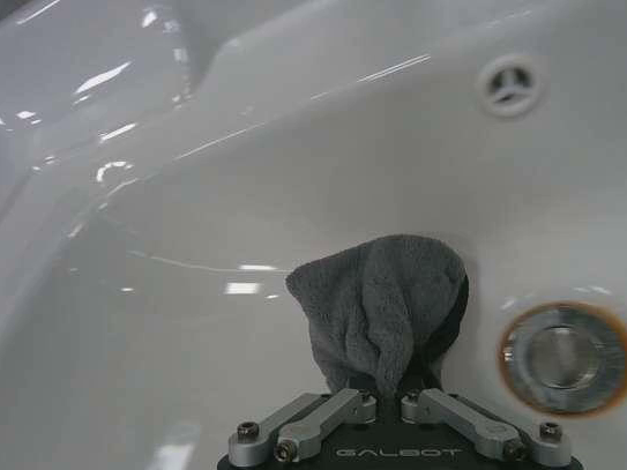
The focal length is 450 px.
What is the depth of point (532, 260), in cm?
24.5
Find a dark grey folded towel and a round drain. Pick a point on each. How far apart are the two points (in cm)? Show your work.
Dark grey folded towel: at (383, 310), depth ≈ 20.2 cm
Round drain: at (565, 357), depth ≈ 22.7 cm
Offset across the image ≈ 9.7 cm
Depth offset = 22.7 − 20.2 = 2.5 cm
Distance = √(offset across the image² + depth offset²) = √(9.7² + 2.5²) = 10.0 cm
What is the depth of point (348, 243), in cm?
26.9
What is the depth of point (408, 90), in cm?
21.0
